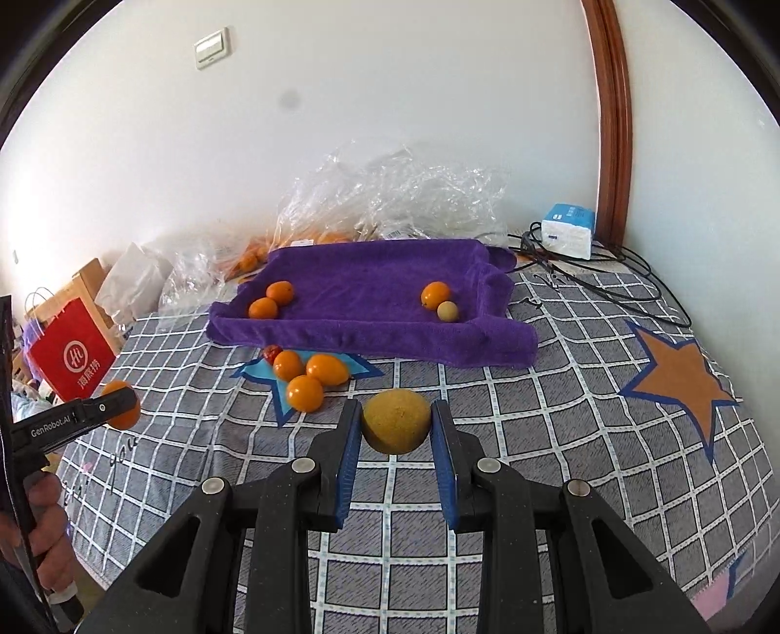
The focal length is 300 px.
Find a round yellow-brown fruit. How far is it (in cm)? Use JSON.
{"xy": [396, 419], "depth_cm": 10.1}
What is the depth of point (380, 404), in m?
0.106
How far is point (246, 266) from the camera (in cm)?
52.7
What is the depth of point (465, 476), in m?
0.071
